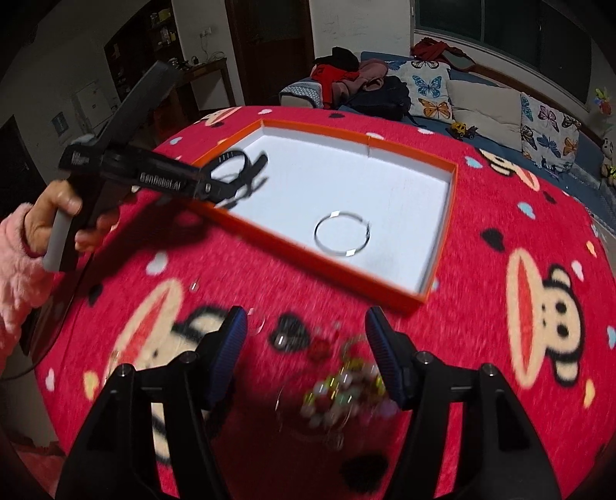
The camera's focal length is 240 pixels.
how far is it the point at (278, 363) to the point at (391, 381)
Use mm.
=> 95 millimeters
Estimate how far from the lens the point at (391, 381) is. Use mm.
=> 74 millimeters
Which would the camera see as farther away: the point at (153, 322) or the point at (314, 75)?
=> the point at (314, 75)
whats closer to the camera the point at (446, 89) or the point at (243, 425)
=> the point at (243, 425)
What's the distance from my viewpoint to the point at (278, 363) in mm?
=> 148 millimeters
